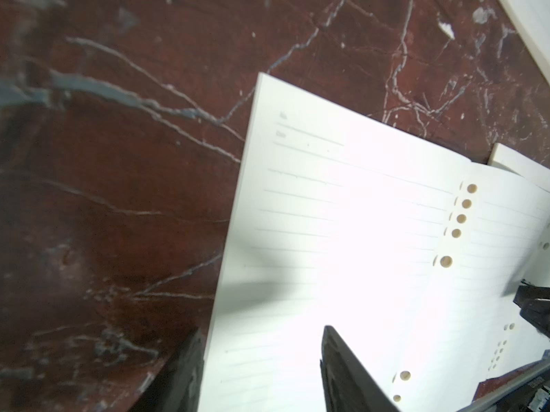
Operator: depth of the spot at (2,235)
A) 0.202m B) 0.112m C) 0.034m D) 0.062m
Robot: D) 0.062m
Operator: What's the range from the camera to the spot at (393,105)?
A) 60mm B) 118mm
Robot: B) 118mm
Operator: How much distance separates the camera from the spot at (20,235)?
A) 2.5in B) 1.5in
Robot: A) 2.5in
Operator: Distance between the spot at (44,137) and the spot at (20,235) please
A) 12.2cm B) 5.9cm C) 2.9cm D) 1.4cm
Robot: C) 2.9cm
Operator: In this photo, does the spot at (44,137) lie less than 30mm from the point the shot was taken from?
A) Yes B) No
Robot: B) No
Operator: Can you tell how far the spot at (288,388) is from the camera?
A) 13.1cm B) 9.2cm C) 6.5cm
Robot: A) 13.1cm
